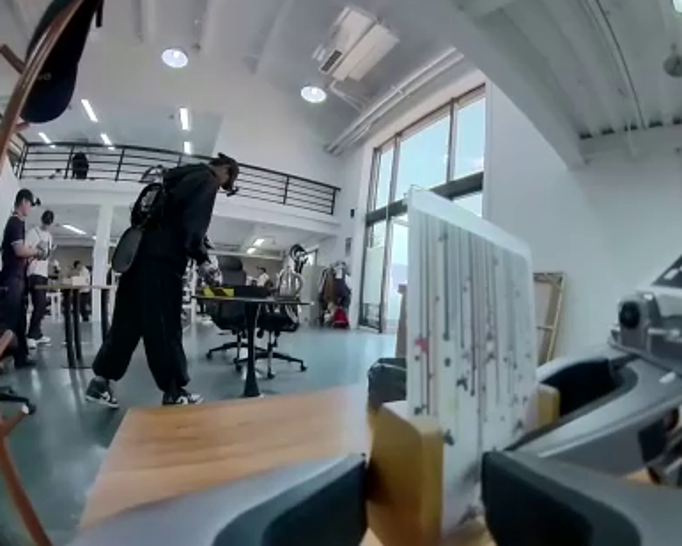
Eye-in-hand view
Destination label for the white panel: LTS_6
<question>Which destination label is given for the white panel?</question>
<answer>LTS_6</answer>
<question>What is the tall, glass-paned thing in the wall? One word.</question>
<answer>Window</answer>
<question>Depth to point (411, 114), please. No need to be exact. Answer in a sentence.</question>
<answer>It's roughly 4.8 metres from the lens.</answer>
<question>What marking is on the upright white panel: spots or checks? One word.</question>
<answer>Spots</answer>
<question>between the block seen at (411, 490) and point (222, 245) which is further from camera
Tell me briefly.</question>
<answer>Farther: point (222, 245)</answer>
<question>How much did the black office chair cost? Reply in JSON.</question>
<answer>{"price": null, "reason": "can't tell from the photo"}</answer>
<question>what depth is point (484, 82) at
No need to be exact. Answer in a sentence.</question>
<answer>I'd estimate 3.6 metres.</answer>
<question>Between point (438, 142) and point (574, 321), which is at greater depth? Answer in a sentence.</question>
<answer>Point (438, 142) is more distant.</answer>
